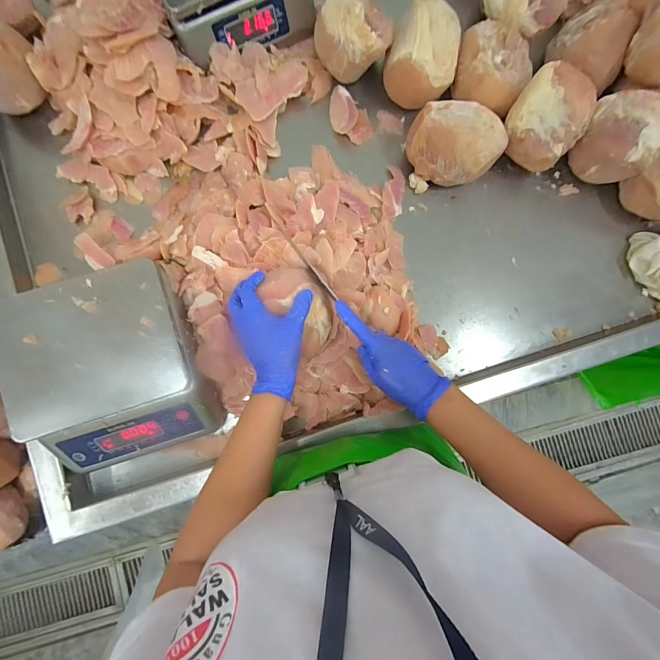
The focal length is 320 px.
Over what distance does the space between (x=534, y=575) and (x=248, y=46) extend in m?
0.769

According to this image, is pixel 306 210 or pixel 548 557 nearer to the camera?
pixel 548 557

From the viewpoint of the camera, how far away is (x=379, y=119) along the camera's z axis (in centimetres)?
59.2

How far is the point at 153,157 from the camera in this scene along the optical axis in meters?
0.541

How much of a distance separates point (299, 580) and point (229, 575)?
0.175 feet

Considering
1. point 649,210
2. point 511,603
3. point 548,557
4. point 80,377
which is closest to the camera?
point 511,603

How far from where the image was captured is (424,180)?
22.17 inches

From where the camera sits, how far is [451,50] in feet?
1.734

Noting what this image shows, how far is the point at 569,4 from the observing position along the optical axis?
0.553 meters

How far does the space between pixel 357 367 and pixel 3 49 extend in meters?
0.690

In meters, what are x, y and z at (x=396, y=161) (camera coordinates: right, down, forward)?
(0.121, -0.306, 0.595)

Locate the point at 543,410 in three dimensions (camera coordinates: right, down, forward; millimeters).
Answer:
(902, 341, 1382)

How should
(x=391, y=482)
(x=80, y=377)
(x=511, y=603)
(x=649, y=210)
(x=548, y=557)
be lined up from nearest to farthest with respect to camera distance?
(x=511, y=603), (x=548, y=557), (x=391, y=482), (x=80, y=377), (x=649, y=210)

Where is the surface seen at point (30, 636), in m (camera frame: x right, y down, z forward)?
(-1.213, 1.240, 1.280)

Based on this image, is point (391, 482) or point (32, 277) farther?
point (32, 277)

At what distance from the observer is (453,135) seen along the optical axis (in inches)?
19.45

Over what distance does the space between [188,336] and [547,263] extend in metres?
0.613

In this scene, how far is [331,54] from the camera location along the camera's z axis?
0.527 meters

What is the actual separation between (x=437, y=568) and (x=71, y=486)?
53.4 cm

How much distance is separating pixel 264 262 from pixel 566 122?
501mm

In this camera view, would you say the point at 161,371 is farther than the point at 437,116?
No

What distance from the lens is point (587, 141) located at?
0.541m

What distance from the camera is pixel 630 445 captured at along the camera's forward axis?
1.410 meters
